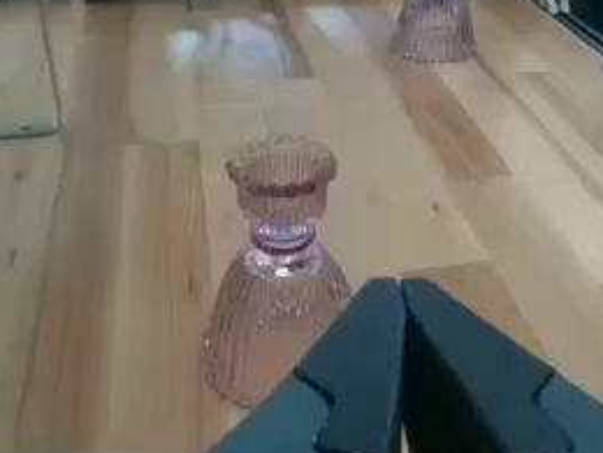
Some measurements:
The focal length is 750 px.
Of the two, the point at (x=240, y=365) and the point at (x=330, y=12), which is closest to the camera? The point at (x=240, y=365)
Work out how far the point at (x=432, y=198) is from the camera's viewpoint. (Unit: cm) 43.2 cm
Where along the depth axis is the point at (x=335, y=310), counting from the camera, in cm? 31.0 cm
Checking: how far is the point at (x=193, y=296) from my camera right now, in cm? 36.4 cm
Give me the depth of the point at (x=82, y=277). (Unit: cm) 37.7 cm
